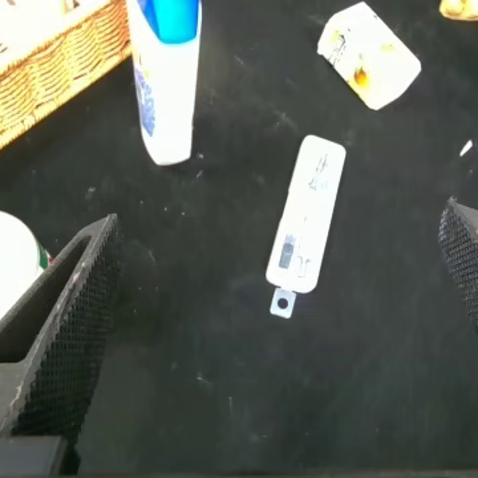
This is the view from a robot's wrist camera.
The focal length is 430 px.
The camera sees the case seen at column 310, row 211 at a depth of 32.8 cm.
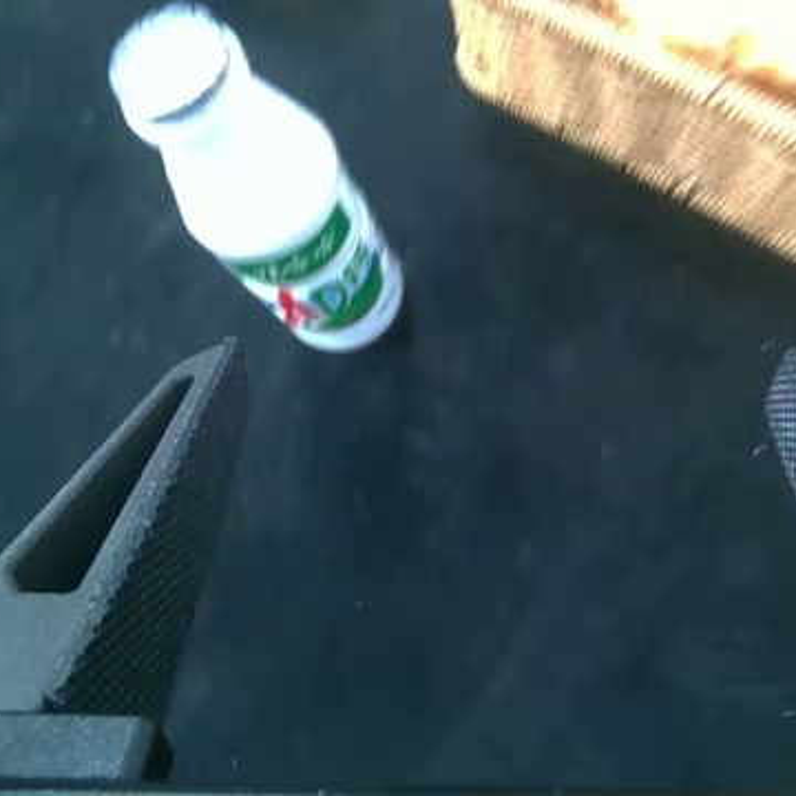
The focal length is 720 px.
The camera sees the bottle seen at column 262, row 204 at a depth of 20.8 cm.
